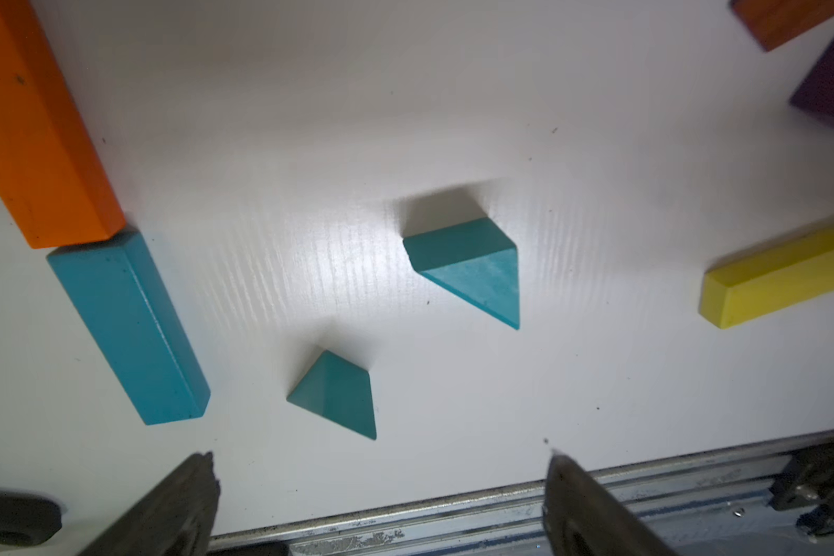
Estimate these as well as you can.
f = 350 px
the teal bar near 128,325 or the orange bar near 2,97 nearer to camera
Format: JSON
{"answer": "orange bar"}
Now find how far the teal bar near 128,325 is from the orange bar near 2,97. (in millimeters) Format: JSON
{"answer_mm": 82}
Length of the teal bar near 128,325 (longest side)? (in millimeters) Format: JSON
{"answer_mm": 90}
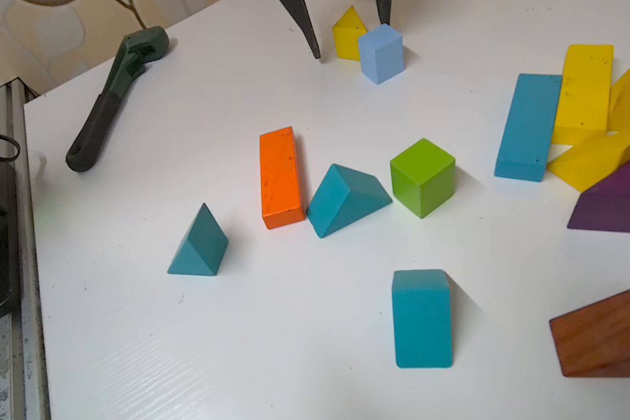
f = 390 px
Now find how far the pale-blue cube near 381,54 is from the yellow wedge near 346,35. (in millimeters) Format: JSON
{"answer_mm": 50}
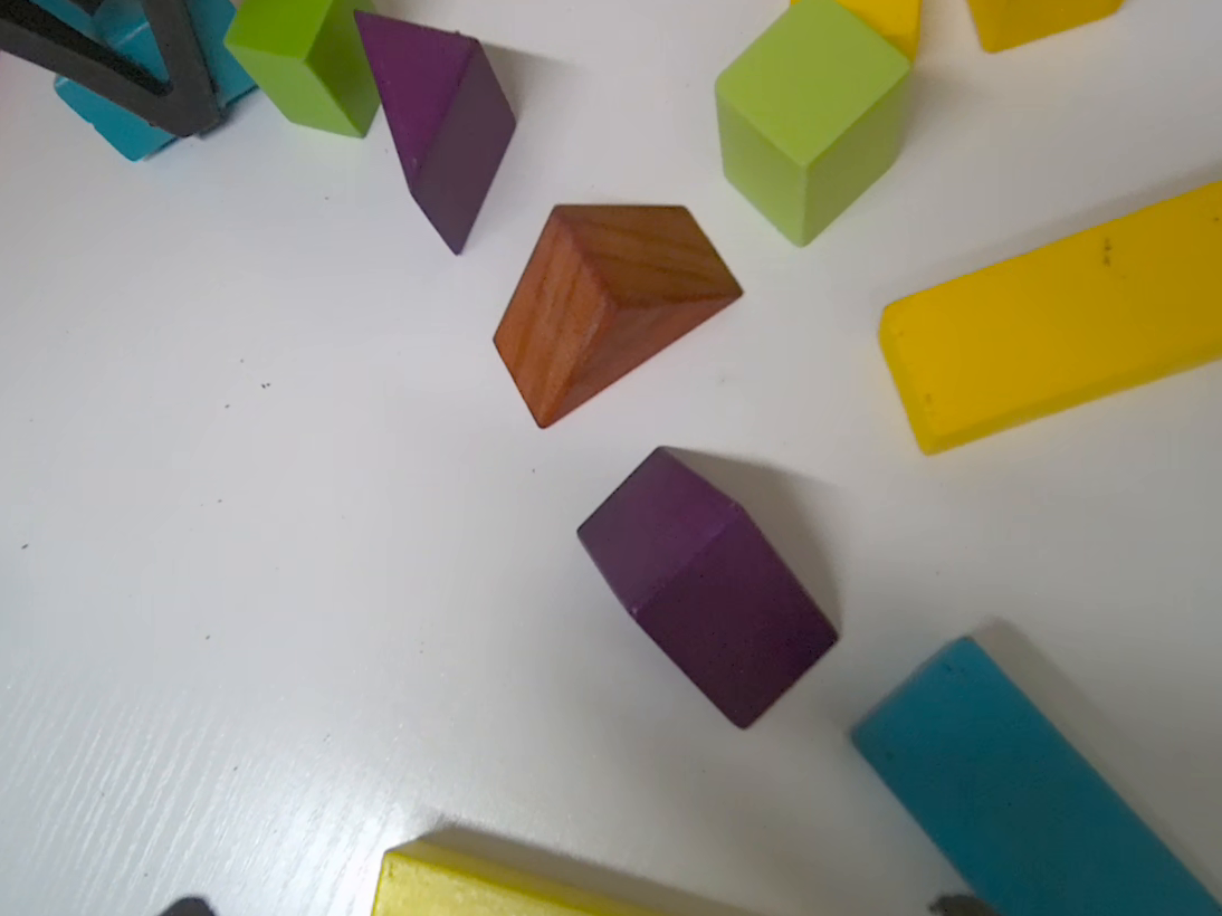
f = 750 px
Now find how far the brown wedge near 605,308 is from the teal bar near 1120,904. (in millimeters) Format: JSON
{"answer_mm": 140}
